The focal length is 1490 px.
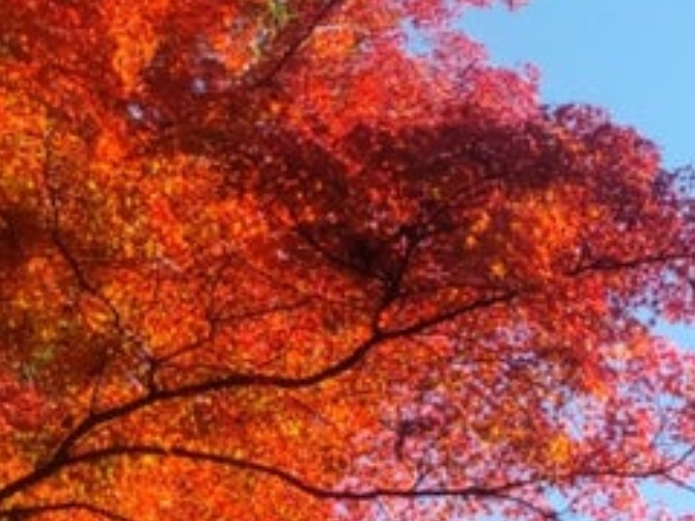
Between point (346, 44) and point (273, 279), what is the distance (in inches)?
203

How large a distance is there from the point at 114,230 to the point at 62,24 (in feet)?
3.30

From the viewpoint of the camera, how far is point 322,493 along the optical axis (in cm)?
790

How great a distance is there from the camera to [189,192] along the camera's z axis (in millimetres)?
7445

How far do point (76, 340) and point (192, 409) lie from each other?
747mm

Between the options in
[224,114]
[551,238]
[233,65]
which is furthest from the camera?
[233,65]

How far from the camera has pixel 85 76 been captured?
7521 mm

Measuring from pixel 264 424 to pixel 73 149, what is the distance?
5.82 ft

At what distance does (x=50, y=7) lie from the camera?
7229mm

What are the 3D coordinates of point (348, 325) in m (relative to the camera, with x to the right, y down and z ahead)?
(0.01, 0.32, 7.44)

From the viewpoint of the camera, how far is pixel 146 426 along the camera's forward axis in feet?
26.1

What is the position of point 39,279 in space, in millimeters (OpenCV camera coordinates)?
(-1399, 91, 7137)

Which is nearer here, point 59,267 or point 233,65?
point 59,267

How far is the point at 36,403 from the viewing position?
30.0 feet

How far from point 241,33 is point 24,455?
437 centimetres

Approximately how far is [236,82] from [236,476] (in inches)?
100

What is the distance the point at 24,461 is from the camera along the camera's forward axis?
8842 mm

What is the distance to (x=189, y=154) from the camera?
300 inches

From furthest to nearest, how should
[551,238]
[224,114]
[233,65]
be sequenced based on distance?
[233,65]
[224,114]
[551,238]

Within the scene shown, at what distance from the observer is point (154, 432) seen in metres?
7.92

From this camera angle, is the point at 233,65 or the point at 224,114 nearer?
the point at 224,114

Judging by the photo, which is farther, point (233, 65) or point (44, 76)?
point (233, 65)

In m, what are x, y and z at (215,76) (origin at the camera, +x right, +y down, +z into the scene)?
(-0.79, -1.13, 9.43)
